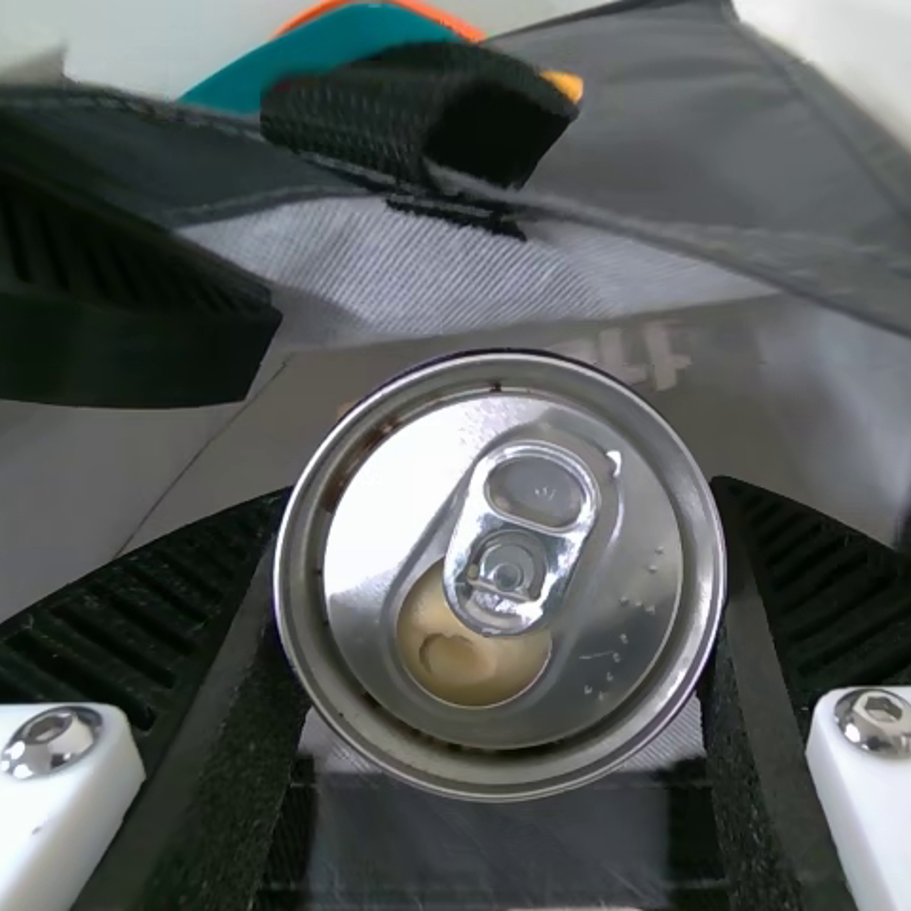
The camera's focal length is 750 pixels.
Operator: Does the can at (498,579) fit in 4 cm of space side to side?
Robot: No.
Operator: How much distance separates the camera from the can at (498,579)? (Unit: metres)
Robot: 0.089 m.
